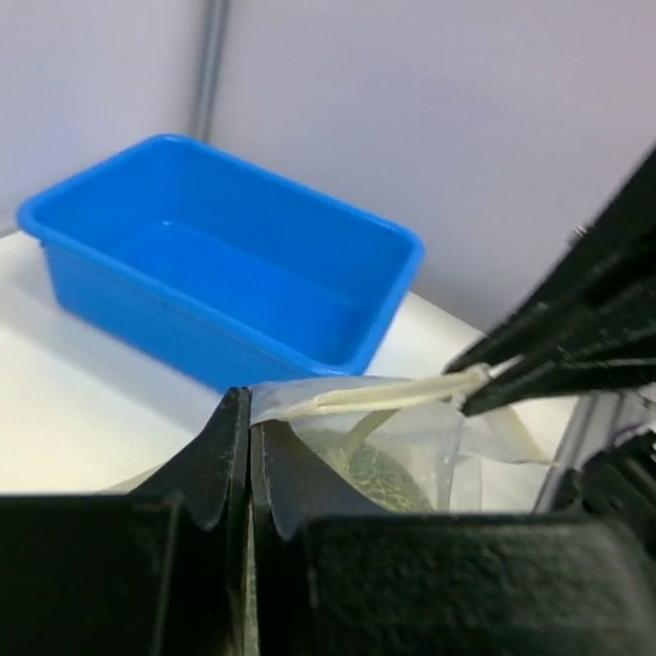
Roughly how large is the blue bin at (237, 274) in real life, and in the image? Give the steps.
True size ≈ 39.0 cm
Edge pixels: (39, 194), (381, 338)
Size in the image = √((381 - 39)² + (338 - 194)²) = 371 px
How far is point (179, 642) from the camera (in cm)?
4.6
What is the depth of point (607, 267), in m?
0.19
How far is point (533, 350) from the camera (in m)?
0.20
